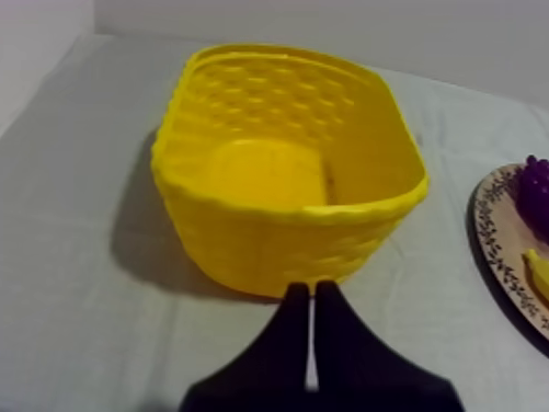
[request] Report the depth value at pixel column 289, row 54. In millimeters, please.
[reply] ~417mm
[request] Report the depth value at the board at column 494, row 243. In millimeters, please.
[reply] ~392mm
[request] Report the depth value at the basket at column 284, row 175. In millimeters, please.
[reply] ~439mm
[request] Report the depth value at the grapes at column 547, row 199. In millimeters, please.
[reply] ~410mm
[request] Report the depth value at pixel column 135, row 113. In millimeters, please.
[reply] ~495mm
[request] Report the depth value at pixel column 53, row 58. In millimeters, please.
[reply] ~544mm
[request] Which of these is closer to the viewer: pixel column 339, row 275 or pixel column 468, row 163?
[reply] Pixel column 339, row 275
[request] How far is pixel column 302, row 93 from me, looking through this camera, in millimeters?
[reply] ~442mm
